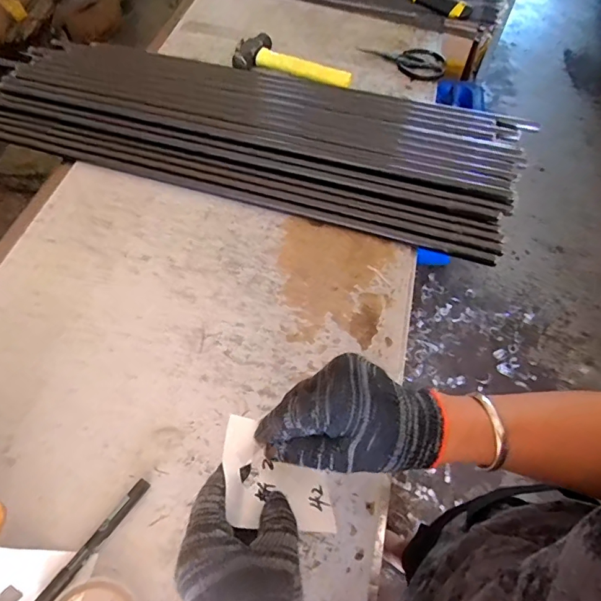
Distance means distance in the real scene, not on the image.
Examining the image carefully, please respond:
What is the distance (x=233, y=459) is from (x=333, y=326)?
11.54 inches

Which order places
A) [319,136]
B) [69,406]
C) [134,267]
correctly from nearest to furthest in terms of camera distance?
[69,406] → [134,267] → [319,136]

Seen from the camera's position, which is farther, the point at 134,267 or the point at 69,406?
the point at 134,267

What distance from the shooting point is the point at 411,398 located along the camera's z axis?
33.6cm

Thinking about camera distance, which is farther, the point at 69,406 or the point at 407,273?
the point at 407,273

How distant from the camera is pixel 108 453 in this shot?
49.7 cm

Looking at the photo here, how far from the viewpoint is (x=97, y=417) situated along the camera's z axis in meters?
0.517

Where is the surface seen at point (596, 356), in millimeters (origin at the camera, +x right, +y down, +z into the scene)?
(993, 188, 1475)

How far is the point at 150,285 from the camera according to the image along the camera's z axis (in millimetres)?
618

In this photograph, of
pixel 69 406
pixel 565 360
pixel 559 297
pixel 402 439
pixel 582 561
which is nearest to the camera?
pixel 582 561

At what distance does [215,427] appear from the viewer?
0.520m

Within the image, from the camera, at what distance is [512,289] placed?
1.601 meters

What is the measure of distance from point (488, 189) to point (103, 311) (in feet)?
1.940

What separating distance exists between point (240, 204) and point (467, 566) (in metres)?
0.559

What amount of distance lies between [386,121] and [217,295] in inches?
17.28

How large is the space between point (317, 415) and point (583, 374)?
1468 mm

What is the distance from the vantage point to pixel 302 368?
56.4 cm

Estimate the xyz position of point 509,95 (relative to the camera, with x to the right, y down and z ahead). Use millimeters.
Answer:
(1065, -1046, 2243)

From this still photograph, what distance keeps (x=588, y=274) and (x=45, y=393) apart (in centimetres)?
185.2

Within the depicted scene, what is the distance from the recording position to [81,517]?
0.465 meters

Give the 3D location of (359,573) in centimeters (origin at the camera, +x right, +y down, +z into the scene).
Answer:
(5.9, 27.6, 44.6)

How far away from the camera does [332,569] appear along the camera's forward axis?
44.8cm

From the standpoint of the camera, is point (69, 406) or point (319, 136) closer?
point (69, 406)
